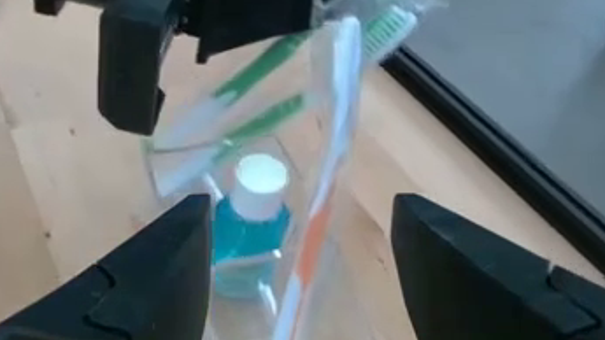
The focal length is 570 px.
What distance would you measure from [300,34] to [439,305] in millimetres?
172

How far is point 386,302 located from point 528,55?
2.167m

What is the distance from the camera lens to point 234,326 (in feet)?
0.987

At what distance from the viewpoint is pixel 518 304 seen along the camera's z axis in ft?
0.229

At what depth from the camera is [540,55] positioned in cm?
228.2

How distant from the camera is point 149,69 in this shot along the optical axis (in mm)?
180

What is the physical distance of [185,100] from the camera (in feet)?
1.344

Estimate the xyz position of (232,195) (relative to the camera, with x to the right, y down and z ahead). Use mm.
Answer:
(-32, 11, 254)

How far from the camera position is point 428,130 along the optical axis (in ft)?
1.465

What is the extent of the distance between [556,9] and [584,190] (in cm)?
118.1

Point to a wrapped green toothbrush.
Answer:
(255, 72)

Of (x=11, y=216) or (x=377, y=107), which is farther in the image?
(x=377, y=107)

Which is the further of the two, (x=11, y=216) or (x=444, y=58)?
(x=444, y=58)

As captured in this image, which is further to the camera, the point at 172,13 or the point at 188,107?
the point at 188,107

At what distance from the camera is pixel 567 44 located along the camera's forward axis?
2.392m

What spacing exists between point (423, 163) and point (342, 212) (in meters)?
0.084

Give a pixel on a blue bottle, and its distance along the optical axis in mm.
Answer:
(248, 207), 250 mm

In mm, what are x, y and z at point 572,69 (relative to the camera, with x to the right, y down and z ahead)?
(1032, -392, 2252)

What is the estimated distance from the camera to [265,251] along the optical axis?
274mm
